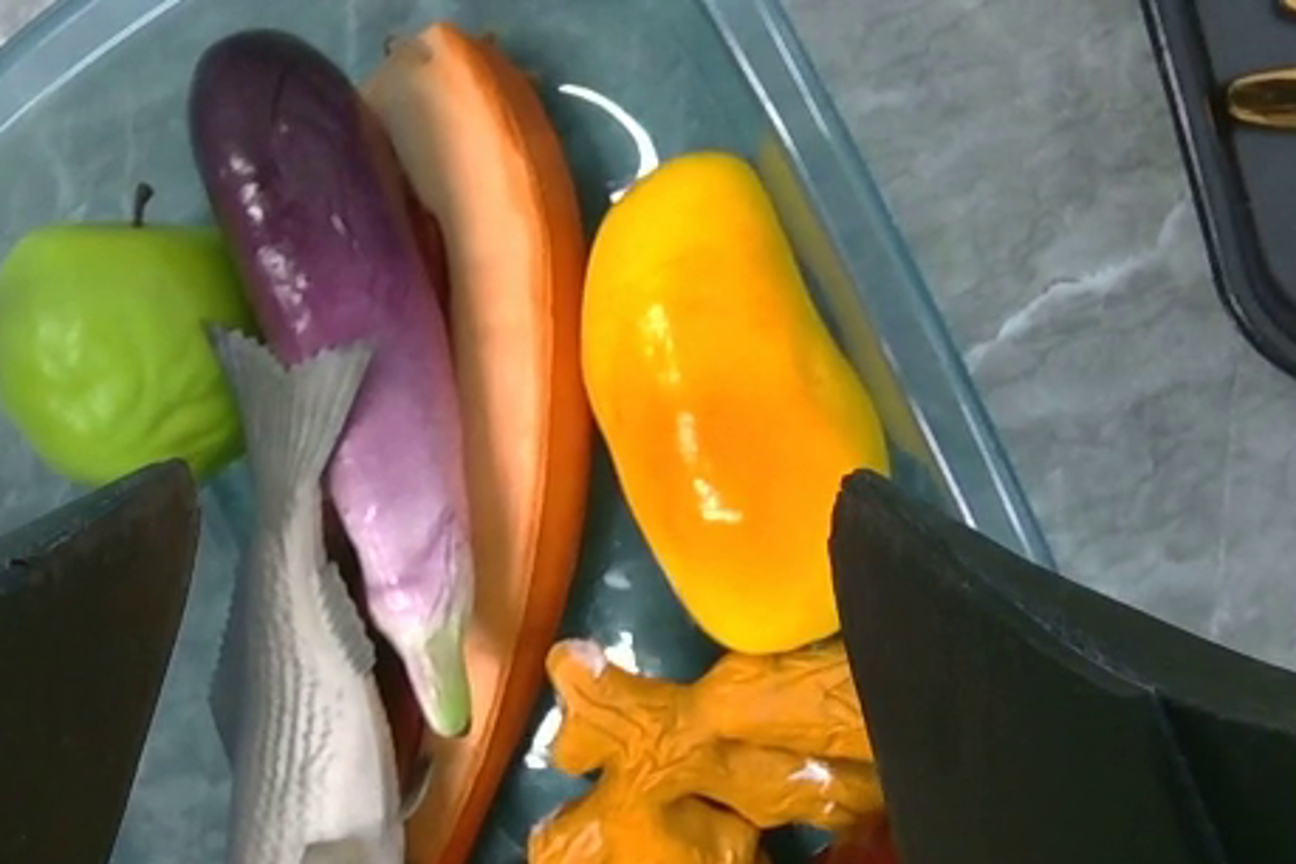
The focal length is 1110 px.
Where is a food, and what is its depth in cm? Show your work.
Pixel: (732, 405)
Edge pixels: (617, 464), (839, 352)
Apparent size = √((839 - 617)² + (464 - 352)²) = 249 px
Physical size ≈ 5.7 cm
Distance from the camera = focal length · physical size / apparent size = 1110 · 5.7 / 249 = 25.4 cm
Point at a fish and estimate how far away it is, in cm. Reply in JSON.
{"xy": [312, 862], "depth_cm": 26.0}
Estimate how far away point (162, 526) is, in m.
0.138
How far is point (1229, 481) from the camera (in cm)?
26.5
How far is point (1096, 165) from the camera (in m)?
0.268
